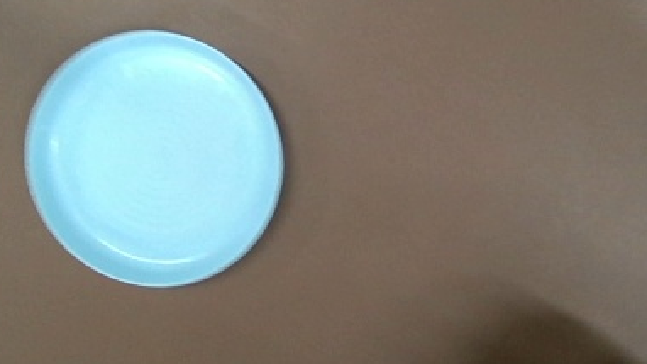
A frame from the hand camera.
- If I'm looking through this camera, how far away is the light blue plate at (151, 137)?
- 19.1 inches.
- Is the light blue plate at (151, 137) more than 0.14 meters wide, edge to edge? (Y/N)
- Y.
